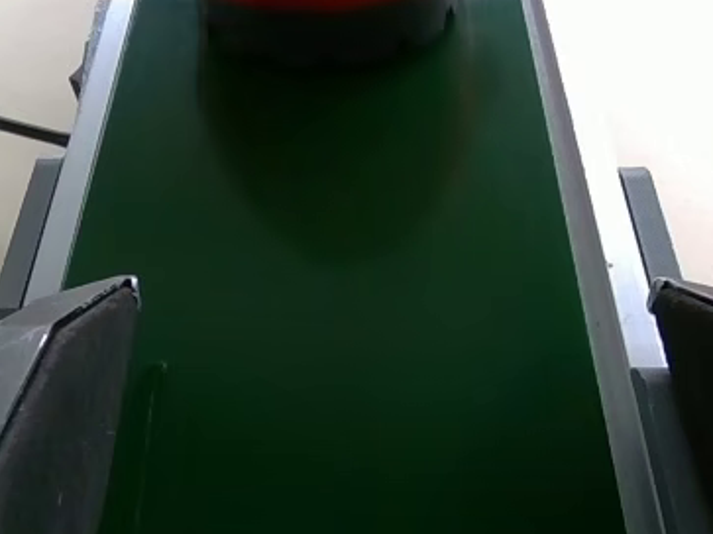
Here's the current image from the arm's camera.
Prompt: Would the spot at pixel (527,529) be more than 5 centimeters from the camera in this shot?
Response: Yep.

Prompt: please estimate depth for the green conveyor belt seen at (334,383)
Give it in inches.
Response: 4.2 inches.

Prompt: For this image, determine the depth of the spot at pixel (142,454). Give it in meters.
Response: 0.099 meters.

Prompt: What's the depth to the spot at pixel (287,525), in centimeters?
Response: 9.5 centimeters.

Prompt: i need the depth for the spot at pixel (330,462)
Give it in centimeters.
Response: 10.0 centimeters.

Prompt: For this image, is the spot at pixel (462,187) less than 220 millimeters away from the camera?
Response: Yep.

